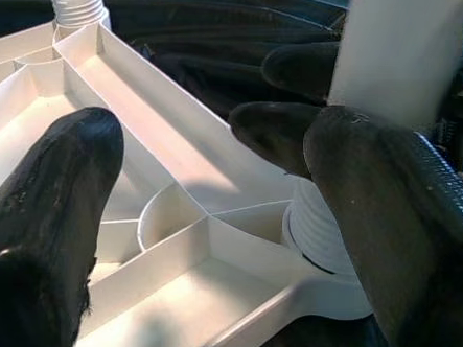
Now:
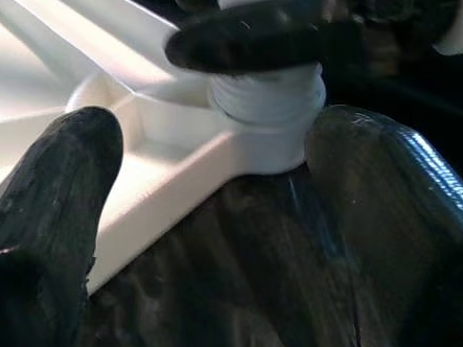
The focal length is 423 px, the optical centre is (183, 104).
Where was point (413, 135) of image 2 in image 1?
on the gripper
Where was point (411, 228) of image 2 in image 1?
on the gripper
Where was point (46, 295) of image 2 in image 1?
on the gripper
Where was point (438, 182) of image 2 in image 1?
on the gripper
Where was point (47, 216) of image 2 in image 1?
on the gripper
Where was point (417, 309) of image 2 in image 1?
on the gripper
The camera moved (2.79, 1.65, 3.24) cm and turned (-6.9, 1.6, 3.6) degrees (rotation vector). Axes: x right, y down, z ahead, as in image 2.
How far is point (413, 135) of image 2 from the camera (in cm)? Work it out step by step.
Match in image 1: it moves with the camera, so can't triangulate
Depth by eye: about 7.2 cm
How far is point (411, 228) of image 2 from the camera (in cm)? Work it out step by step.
Match in image 1: it moves with the camera, so can't triangulate
Depth by eye: about 6.2 cm
